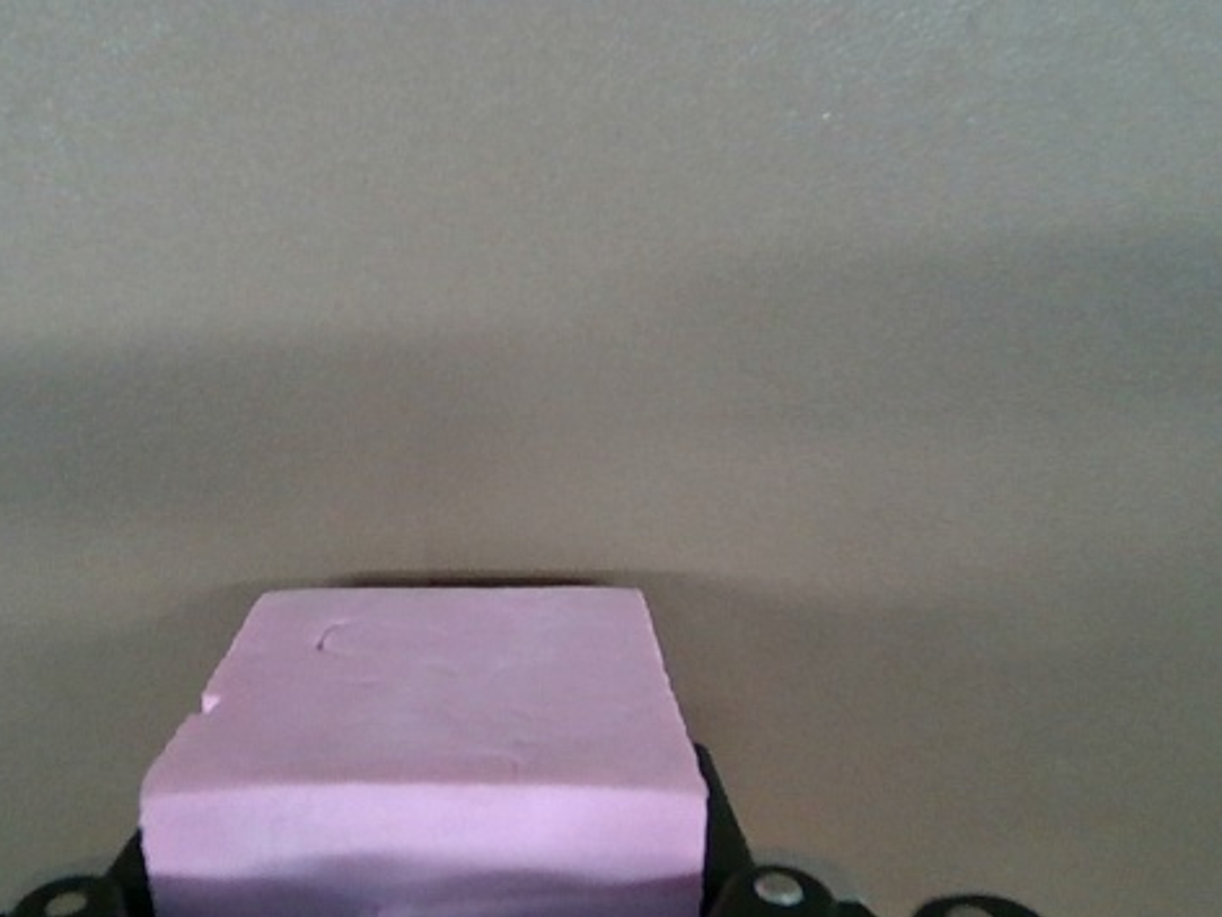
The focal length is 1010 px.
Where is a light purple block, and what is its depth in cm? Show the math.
Location: (425, 814)
Edges: (143, 810), (705, 810)
Apparent size = 705 - 143 = 562 px
Real size ≈ 6.2 cm
Depth = focal length · real size / apparent size = 1010 · 6.2 / 562 = 11.1 cm
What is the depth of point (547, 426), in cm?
17.3
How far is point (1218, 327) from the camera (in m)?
0.17
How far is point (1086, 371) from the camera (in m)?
0.17
